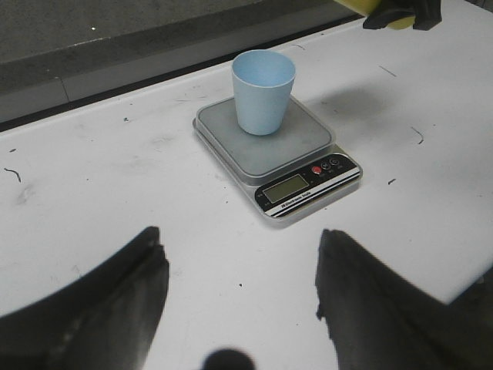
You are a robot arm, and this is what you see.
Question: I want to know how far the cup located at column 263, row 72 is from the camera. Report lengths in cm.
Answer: Close to 46.4 centimeters.

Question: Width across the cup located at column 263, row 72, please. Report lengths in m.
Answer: Around 0.063 meters across.

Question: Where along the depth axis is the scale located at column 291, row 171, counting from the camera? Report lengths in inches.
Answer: Roughly 18.0 inches from the viewpoint.

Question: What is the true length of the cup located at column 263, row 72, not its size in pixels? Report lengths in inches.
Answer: close to 3.9 inches

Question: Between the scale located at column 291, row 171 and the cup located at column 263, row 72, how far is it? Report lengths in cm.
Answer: Straight line: 12.5 centimeters.

